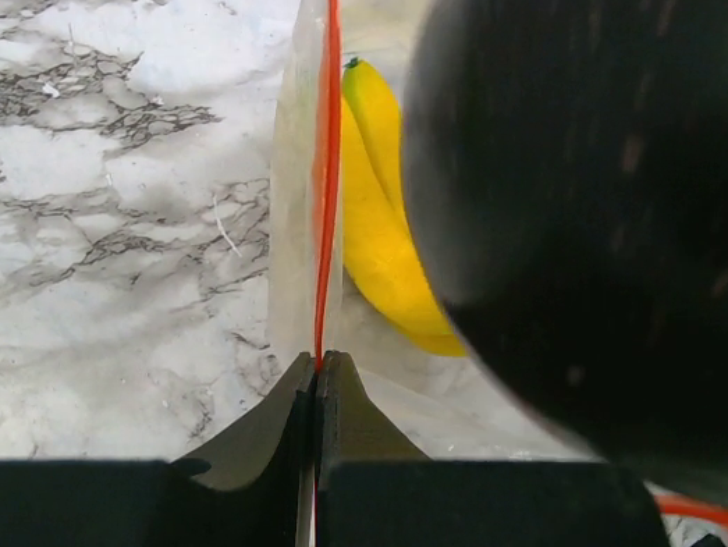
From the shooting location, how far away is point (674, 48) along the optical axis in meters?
0.079

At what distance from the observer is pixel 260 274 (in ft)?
1.037

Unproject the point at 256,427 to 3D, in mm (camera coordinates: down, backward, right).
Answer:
(26, -89, -18)

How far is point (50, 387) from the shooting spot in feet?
0.820

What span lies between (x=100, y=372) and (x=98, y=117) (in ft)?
0.461

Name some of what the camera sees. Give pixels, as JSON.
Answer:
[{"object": "zip-top bag", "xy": [298, 242]}, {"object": "orange-red zip strip", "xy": [329, 164]}]

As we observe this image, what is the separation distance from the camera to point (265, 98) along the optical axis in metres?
0.353

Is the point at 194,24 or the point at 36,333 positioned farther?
the point at 194,24

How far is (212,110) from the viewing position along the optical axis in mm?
332

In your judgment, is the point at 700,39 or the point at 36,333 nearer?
the point at 700,39

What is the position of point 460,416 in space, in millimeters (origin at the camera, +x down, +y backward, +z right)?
(92, -347, 61)

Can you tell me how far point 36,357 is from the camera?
0.251 metres

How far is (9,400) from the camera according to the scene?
24.1 cm

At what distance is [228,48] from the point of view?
0.351 m

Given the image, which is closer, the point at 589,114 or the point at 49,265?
the point at 589,114

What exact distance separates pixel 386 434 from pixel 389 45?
36.7cm

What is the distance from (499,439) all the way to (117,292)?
251 millimetres

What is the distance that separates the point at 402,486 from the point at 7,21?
35.6cm
